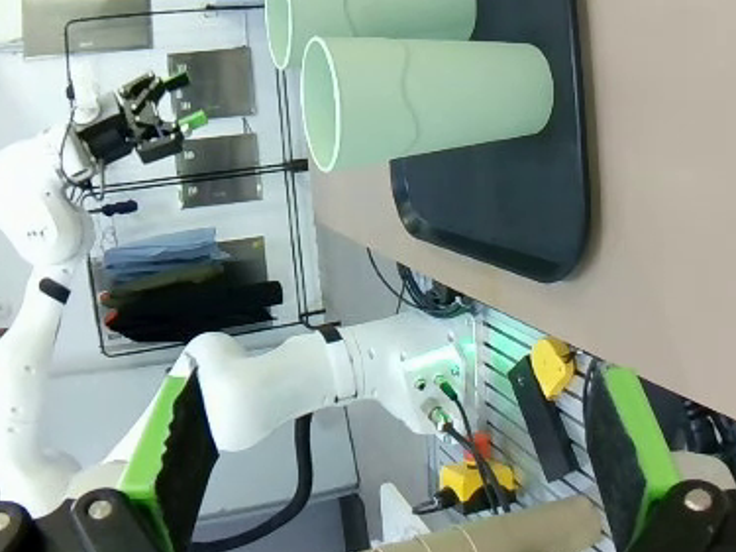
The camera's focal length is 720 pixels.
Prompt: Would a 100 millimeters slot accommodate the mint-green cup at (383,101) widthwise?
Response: Yes

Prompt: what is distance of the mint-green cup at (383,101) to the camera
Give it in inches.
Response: About 16.7 inches

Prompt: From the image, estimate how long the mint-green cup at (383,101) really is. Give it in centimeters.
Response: About 17.2 centimeters

